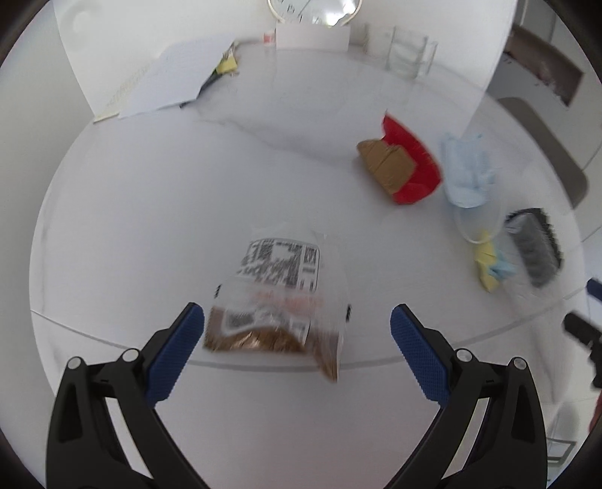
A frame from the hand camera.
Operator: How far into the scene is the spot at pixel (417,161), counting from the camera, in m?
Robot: That's 0.21 metres.
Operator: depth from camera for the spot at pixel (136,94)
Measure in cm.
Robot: About 33 centimetres from the camera.
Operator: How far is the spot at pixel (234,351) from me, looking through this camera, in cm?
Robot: Roughly 16 centimetres from the viewpoint.
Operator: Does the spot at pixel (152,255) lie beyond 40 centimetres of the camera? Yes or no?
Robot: No
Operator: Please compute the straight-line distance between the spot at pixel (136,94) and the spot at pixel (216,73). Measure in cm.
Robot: It comes to 19 centimetres.
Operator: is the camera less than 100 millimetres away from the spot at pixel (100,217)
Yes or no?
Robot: No
